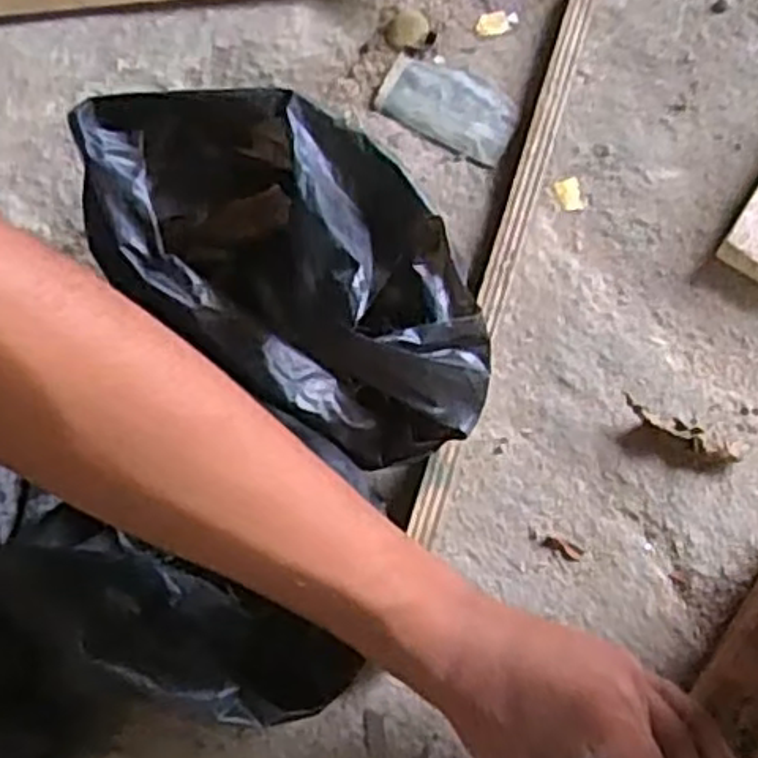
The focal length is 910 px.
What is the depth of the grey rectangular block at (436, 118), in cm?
56.1
